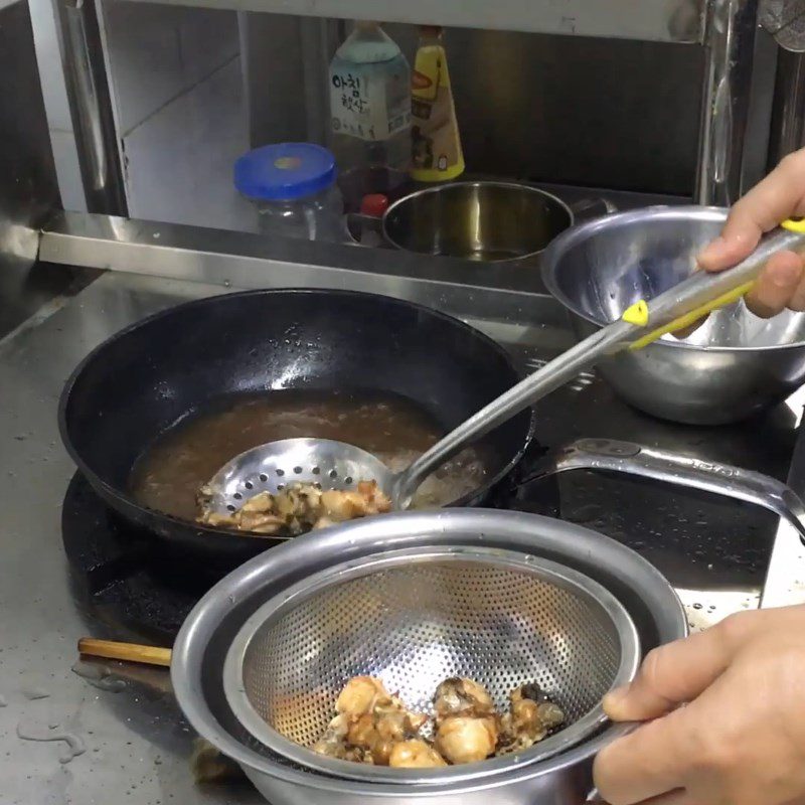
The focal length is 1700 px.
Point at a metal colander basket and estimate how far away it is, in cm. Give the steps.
Location: (429, 649)
Endpoints: (223, 670), (634, 628)
Apparent size = √((634 − 223)² + (670 − 628)²) = 413 px
True size ≈ 22.4 cm
Distance from the camera = focal length × true size ÷ apparent size = 1700 × 22.4 ÷ 413 = 92.2 cm
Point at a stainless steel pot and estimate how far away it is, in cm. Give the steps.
Location: (474, 220)
Endpoints: (347, 228), (613, 210)
Apparent size = √((613 − 347)² + (228 − 210)²) = 267 px
True size ≈ 24.0 cm
Distance from the camera = focal length × true size ÷ apparent size = 1700 × 24.0 ÷ 267 = 152.8 cm
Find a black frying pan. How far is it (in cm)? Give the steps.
Location: (264, 362)
Endpoints: (58, 415), (505, 354)
Apparent size = √((505 − 58)² + (415 − 354)²) = 451 px
True size ≈ 30.7 cm
Distance from the camera = focal length × true size ÷ apparent size = 1700 × 30.7 ÷ 451 = 115.7 cm
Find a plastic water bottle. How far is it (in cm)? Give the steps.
Location: (370, 101)
Endpoints: (366, 22), (372, 165)
Apparent size = √((372 − 366)² + (165 − 22)²) = 143 px
True size ≈ 12.8 cm
Distance from the camera = focal length × true size ÷ apparent size = 1700 × 12.8 ÷ 143 = 152.2 cm
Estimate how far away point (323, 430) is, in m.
1.138
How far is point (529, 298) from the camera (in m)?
1.217
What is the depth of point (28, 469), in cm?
111.3
